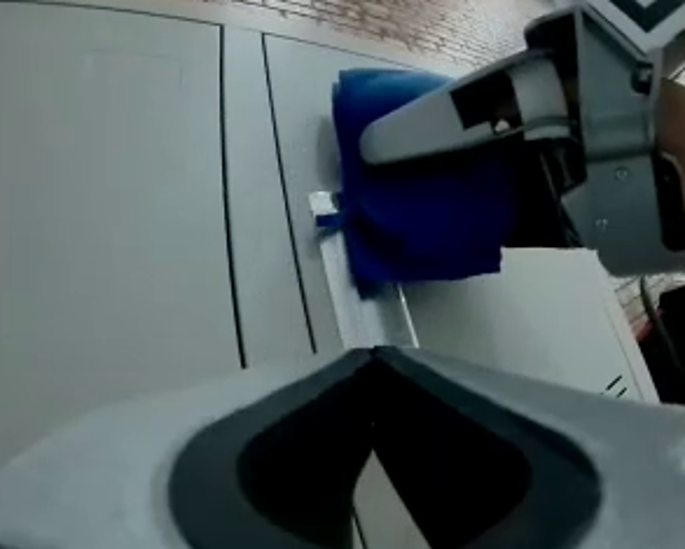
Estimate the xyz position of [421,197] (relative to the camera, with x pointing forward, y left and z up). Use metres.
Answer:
(0.167, -0.039, 0.037)

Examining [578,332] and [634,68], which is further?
[578,332]

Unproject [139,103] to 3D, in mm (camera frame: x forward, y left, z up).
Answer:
(167, 116, 88)

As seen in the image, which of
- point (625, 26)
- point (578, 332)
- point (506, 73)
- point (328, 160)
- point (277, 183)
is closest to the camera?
point (625, 26)

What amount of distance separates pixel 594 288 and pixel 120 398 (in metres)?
0.336

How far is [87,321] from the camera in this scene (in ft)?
0.423

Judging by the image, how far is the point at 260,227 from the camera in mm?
174

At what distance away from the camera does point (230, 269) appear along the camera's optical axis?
0.161 meters

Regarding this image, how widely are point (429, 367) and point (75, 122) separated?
19.6 centimetres

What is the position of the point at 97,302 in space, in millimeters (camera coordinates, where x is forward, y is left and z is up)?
(133, 99, -15)

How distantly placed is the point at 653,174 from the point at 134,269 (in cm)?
21.6

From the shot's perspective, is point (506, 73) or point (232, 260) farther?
point (232, 260)

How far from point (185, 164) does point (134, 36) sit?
111 millimetres

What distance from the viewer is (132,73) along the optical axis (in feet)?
0.560

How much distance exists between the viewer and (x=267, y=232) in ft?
0.575

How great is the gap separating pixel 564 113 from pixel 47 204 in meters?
0.229

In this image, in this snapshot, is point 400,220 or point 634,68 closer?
point 634,68

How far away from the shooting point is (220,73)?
19.8 cm

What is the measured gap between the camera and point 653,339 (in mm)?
798

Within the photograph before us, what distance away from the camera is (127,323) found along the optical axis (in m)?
0.135

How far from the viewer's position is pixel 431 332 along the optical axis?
19.1 centimetres

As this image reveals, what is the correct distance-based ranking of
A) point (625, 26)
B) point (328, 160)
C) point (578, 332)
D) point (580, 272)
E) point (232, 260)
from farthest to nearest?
point (580, 272) → point (578, 332) → point (328, 160) → point (232, 260) → point (625, 26)

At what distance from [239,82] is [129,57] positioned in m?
0.072
